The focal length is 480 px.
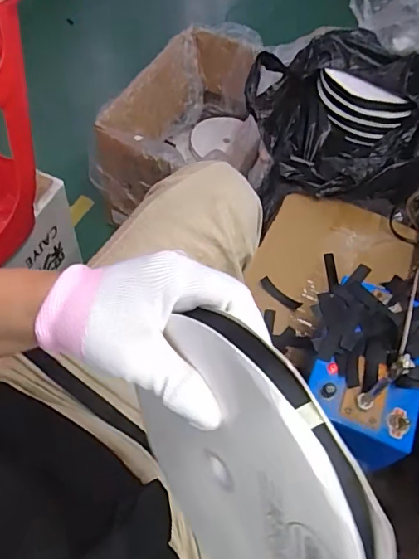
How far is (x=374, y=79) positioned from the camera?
811 mm

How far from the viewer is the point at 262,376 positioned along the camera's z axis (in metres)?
0.21

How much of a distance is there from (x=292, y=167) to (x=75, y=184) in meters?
1.19

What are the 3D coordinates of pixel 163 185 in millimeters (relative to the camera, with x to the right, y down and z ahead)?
(-53, -108, 554)

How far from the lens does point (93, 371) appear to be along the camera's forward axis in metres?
0.46

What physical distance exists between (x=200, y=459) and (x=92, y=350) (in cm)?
9.8

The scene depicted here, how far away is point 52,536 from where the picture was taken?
26.2 centimetres

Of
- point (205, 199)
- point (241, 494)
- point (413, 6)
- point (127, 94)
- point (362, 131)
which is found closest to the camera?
point (241, 494)

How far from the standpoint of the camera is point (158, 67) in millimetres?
1196

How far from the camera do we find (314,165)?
2.682ft

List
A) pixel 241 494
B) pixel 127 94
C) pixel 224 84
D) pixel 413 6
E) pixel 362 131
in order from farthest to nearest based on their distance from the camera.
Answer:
pixel 224 84 → pixel 127 94 → pixel 362 131 → pixel 413 6 → pixel 241 494

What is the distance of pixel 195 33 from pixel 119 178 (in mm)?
487

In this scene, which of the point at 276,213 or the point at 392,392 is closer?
the point at 392,392

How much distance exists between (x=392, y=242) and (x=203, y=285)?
0.61 meters

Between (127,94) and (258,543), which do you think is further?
(127,94)

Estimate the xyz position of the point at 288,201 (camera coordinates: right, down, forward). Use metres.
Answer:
(0.130, -0.128, 0.793)

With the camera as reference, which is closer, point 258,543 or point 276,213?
point 258,543

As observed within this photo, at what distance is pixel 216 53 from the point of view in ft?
4.31

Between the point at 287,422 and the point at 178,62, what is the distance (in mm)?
1229

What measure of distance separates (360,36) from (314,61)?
0.09 m

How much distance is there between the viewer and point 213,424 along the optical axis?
0.25 m

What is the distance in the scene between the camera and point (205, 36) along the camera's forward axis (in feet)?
4.26

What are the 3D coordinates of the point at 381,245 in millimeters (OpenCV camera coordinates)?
(281, -56, 779)
